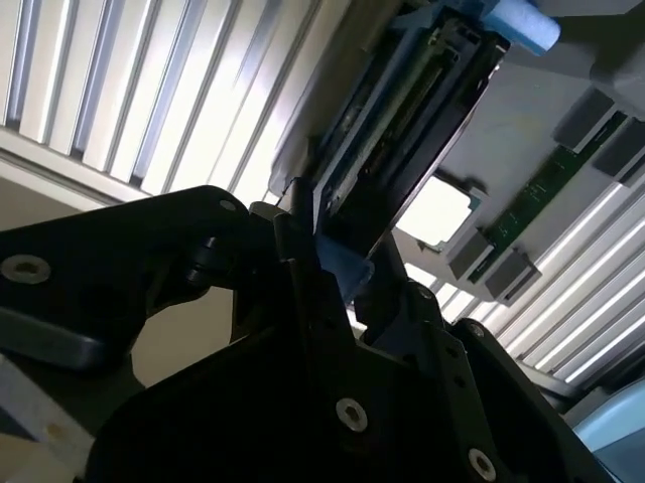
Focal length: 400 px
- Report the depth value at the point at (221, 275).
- roughly 104 mm
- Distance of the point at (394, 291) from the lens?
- roughly 118 mm
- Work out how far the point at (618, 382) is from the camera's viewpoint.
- roughly 361 mm
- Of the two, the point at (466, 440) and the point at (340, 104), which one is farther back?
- the point at (340, 104)
